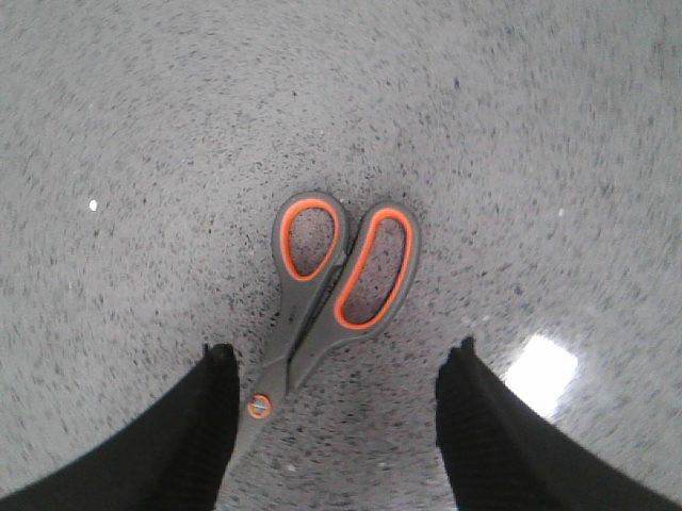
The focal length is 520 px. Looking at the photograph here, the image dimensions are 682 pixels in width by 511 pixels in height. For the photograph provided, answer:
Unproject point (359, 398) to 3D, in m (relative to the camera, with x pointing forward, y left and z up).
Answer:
(0.257, -0.009, -0.080)

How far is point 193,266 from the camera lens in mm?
282

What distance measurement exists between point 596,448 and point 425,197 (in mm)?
142

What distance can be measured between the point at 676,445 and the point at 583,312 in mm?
68

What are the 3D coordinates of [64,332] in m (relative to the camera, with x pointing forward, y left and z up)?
(0.280, 0.146, -0.052)

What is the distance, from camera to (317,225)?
281mm

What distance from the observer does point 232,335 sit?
0.27 metres

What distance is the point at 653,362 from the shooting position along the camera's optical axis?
0.25 m

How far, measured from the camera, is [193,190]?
293 mm

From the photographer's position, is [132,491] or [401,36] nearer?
[132,491]

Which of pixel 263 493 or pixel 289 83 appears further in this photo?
pixel 289 83

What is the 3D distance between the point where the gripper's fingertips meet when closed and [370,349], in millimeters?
149

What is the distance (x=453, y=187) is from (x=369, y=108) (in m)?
0.07

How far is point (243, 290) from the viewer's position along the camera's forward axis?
27.6 centimetres

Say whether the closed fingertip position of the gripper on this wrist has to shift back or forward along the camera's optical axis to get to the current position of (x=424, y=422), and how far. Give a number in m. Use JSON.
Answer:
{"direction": "forward", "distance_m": 0.134}

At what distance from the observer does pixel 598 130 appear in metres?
0.28

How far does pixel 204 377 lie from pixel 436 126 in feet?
0.73

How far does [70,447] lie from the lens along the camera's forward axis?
0.27 m

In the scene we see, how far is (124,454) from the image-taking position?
72 mm

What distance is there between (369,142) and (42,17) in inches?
8.84

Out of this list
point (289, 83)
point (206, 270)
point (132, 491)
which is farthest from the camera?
point (289, 83)

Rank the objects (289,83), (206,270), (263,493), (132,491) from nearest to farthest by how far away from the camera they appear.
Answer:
(132,491), (263,493), (206,270), (289,83)

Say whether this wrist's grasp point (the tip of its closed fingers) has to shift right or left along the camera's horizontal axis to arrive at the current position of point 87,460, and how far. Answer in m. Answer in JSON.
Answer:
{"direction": "left", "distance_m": 0.033}

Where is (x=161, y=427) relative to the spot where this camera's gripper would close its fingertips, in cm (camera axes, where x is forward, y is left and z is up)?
(-3.7, 2.7, 0.4)

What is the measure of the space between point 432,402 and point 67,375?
18.6 centimetres

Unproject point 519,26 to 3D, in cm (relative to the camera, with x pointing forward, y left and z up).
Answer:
(29.7, -10.0, 11.7)

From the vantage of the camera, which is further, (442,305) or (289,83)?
(289,83)
